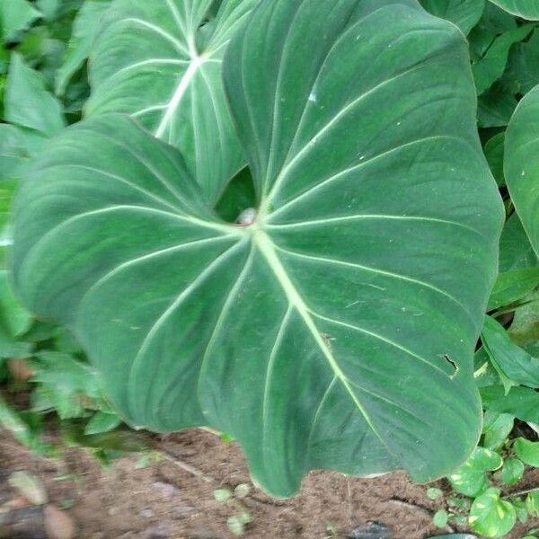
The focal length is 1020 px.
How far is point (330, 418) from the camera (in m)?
0.89
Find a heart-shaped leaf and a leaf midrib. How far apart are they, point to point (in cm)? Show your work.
Heart-shaped leaf: at (475, 472), depth ~ 125.2 cm
Leaf midrib: at (306, 318), depth ~ 88.0 cm
Gap across the image ~ 30.4 cm
Depth gap = 125.2 - 88.0 = 37.2 cm
Straight-line distance = sqrt(gap across the image**2 + depth gap**2) = sqrt(30.4**2 + 37.2**2) = 48.0 cm
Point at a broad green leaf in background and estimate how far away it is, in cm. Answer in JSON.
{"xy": [30, 100], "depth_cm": 109.7}
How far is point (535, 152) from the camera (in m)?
0.97
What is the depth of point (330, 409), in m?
0.89
